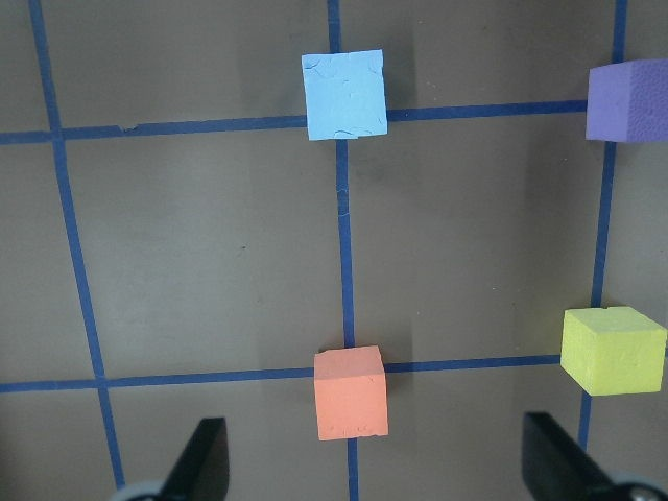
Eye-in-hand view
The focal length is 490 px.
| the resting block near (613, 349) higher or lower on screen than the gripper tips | Higher |
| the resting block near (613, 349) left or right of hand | Right |
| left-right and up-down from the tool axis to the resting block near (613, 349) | Right 220 mm, then down 50 mm |
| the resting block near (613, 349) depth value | 408 mm |
